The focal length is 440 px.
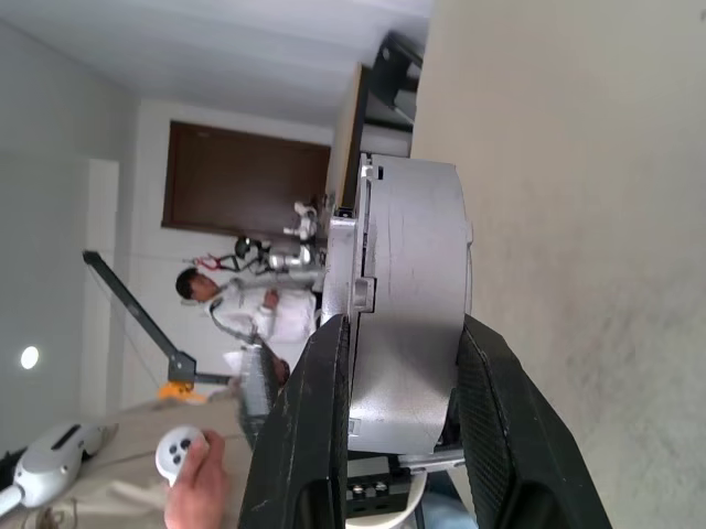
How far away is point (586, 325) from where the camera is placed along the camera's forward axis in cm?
23.0

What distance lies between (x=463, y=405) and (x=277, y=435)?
40 mm

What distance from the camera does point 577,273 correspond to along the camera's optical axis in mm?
242

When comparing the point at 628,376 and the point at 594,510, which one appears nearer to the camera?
the point at 594,510

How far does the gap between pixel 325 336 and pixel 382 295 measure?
0.054ft

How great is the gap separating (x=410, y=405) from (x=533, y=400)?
0.102 ft

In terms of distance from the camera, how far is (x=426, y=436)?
10.1cm

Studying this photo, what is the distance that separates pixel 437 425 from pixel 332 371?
1.42 inches

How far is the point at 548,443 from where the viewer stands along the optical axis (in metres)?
0.066

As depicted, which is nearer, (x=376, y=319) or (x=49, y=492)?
(x=376, y=319)

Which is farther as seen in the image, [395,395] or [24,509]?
[24,509]

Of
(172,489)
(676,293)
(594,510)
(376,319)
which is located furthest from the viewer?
(172,489)

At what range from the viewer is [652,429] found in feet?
0.602

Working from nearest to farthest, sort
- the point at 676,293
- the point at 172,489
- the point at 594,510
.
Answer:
the point at 594,510
the point at 676,293
the point at 172,489

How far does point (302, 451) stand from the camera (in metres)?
0.064

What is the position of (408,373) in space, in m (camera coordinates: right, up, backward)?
(0.013, -0.024, -0.095)

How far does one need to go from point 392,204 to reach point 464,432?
5.2cm

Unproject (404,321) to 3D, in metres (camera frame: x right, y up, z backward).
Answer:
(0.012, -0.013, -0.094)

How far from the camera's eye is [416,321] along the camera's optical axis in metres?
0.094

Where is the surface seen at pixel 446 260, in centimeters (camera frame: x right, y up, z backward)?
(2.2, 0.0, -9.8)

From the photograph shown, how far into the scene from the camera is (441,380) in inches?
3.72

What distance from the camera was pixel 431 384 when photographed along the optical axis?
0.311 feet

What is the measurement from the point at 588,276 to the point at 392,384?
0.182 meters
